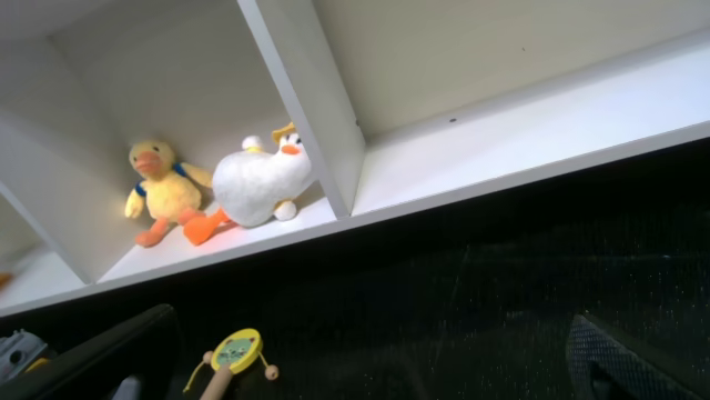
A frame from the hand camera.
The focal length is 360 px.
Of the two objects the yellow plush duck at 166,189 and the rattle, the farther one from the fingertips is the yellow plush duck.
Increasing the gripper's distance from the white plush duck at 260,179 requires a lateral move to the right.
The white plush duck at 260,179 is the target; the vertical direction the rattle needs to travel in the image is up.
